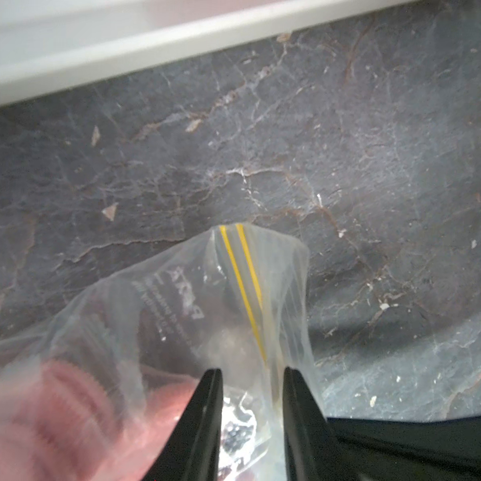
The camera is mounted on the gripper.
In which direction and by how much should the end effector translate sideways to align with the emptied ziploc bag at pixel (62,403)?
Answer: Left: 63 millimeters
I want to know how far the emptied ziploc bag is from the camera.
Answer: About 90 millimeters
